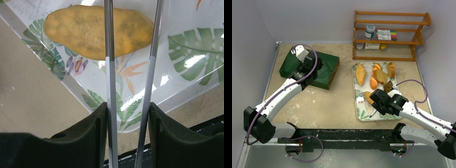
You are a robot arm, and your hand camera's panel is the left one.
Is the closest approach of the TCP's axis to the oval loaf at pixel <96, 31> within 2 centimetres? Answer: No
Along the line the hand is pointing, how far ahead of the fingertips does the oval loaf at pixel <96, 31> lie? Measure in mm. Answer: Still 77 millimetres.
